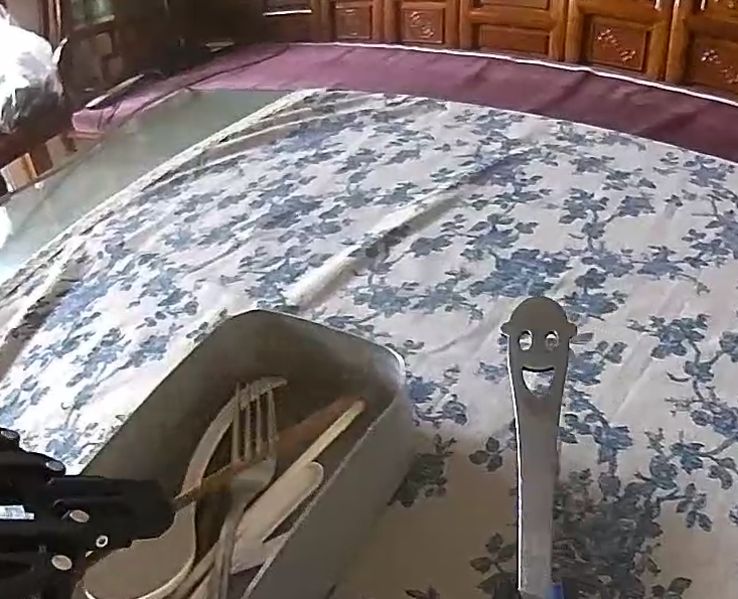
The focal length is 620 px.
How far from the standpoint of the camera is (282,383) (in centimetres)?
35.4

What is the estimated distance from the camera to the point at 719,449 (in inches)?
10.77

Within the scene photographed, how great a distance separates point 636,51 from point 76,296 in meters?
1.097

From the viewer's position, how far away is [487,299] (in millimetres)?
400

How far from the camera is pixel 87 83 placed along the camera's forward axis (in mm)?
1596

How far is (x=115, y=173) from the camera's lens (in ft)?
2.452

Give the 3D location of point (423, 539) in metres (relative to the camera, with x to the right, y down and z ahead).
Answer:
(0.023, 0.109, 0.269)

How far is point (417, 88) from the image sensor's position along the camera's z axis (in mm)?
1131

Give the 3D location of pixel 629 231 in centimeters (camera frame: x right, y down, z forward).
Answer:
(19.4, -5.8, 44.5)

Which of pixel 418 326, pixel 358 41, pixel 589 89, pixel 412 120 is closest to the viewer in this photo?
pixel 418 326

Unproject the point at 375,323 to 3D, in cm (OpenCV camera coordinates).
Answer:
(0.4, 1.5, 40.0)

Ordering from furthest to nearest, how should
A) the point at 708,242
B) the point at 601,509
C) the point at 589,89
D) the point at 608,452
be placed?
the point at 589,89 → the point at 708,242 → the point at 608,452 → the point at 601,509

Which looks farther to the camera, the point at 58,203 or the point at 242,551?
the point at 58,203

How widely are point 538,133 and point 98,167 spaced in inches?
22.56

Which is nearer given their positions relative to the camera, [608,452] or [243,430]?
[608,452]

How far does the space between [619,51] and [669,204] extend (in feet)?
2.731

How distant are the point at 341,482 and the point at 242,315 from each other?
12.9cm

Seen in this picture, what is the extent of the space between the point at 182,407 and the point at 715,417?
28.8 centimetres

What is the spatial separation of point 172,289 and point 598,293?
322mm

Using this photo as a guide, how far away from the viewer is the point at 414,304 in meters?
0.408

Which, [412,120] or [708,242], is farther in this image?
[412,120]

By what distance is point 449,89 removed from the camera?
3.609ft

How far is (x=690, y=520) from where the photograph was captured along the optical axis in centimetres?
24.6
